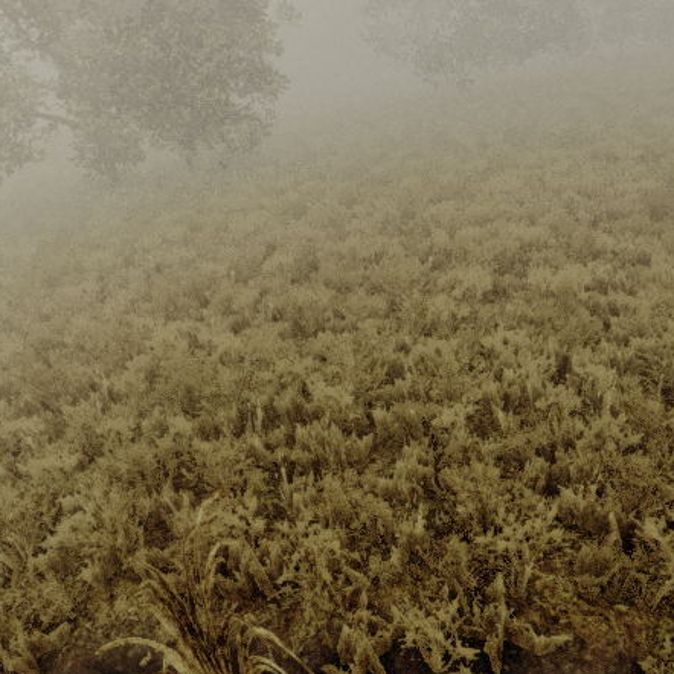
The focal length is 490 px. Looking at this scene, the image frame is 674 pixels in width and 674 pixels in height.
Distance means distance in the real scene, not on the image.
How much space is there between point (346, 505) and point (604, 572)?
1.85 meters

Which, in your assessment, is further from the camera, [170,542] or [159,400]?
[159,400]

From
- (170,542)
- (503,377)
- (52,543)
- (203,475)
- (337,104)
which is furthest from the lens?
(337,104)

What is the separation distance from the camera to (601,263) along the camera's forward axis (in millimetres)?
7318

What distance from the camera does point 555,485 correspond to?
4422mm

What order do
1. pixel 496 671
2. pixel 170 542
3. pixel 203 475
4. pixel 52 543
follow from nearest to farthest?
1. pixel 496 671
2. pixel 52 543
3. pixel 170 542
4. pixel 203 475

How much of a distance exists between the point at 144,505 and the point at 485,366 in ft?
12.5

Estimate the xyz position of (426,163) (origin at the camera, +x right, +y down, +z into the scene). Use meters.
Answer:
(2.80, -5.55, 15.37)

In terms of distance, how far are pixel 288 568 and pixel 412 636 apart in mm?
1148

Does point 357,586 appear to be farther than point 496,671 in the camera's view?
Yes

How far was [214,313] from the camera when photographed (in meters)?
7.64

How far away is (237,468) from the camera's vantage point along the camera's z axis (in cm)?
453

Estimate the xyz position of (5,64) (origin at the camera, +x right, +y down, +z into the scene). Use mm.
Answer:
(-9010, -7393, 12253)

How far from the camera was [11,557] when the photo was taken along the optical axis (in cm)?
405

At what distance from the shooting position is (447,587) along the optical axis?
3.44 metres

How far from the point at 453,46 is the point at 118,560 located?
33.0 metres

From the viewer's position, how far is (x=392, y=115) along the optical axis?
27.7m

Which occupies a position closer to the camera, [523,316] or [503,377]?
[503,377]

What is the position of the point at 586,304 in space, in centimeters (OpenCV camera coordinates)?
(325, -46, 661)

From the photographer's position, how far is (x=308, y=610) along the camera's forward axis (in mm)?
3634

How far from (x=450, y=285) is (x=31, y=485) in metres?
5.89

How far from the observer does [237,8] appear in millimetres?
14795
